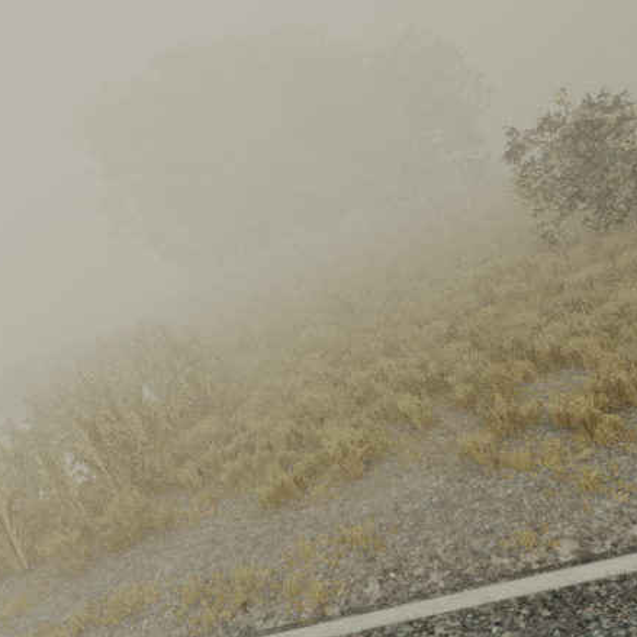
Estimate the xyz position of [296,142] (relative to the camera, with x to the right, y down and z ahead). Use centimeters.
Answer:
(-166, -1281, 3248)

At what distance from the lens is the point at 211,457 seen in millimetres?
8134

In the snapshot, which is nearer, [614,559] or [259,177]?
[614,559]

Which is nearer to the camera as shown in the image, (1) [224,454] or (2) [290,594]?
(2) [290,594]

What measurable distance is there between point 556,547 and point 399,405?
2637mm

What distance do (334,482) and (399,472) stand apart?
88cm

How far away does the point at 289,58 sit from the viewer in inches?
1323

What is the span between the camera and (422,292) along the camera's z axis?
12.8 meters

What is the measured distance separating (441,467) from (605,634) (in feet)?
8.54

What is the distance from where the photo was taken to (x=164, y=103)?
31.0 m

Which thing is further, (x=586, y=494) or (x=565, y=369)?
(x=565, y=369)

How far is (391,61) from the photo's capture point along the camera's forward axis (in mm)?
30102

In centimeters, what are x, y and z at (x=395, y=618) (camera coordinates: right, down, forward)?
(61, 244, 413)

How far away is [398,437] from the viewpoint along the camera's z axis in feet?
22.6

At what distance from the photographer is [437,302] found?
11.7 meters

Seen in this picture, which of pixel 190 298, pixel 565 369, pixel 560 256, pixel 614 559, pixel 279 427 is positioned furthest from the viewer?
pixel 190 298

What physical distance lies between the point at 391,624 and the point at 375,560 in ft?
3.01

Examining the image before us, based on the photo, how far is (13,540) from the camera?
7152 millimetres

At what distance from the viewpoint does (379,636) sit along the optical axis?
13.2ft

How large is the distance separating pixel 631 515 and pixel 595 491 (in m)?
0.41

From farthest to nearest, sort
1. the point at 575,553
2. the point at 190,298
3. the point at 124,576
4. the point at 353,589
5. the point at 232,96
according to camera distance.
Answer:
the point at 190,298
the point at 232,96
the point at 124,576
the point at 353,589
the point at 575,553

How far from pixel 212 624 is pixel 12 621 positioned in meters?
3.30
